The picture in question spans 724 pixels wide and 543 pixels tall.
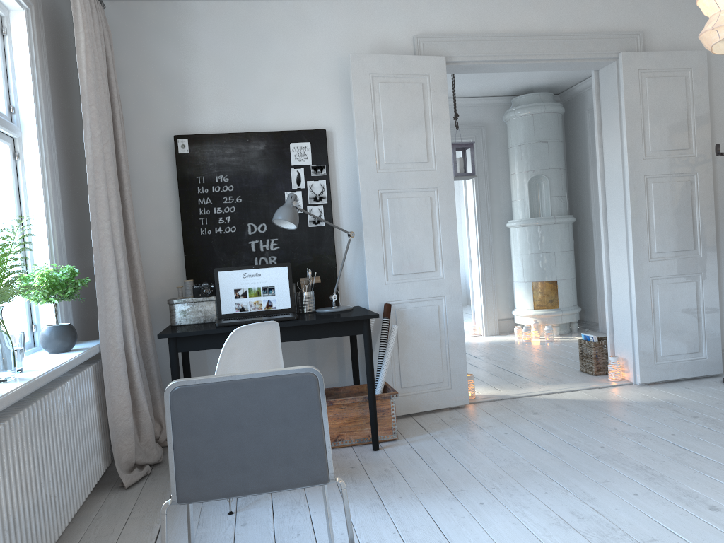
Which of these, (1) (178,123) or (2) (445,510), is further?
(1) (178,123)

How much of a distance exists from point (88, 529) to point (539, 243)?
5536 millimetres

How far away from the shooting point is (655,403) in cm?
400

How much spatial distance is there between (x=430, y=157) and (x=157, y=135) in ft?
5.71

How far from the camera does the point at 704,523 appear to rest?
2323 mm

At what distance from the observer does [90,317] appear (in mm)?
3633

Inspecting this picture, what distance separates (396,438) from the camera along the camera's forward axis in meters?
3.62

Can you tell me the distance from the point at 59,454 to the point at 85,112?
158cm

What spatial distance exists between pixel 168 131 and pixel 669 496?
11.0 feet

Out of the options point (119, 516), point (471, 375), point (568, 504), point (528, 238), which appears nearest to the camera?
point (568, 504)

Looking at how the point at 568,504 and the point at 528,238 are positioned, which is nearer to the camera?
the point at 568,504

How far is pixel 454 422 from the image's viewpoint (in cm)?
391

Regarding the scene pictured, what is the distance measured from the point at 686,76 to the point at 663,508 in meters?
3.27

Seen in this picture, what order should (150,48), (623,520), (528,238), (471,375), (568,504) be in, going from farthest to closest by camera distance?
(528,238)
(471,375)
(150,48)
(568,504)
(623,520)

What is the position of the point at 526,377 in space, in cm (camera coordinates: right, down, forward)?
(132, 76, 504)

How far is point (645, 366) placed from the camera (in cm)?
445

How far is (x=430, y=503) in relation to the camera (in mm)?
2696

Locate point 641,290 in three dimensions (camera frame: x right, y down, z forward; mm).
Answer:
(1976, 51, 4431)

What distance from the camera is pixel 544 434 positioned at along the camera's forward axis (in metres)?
3.53

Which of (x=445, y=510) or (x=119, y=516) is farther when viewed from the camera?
(x=119, y=516)

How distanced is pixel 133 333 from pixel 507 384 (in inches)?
113

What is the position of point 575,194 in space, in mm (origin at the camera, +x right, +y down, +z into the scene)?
(2555, -1062, 7489)

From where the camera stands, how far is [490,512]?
2552 millimetres
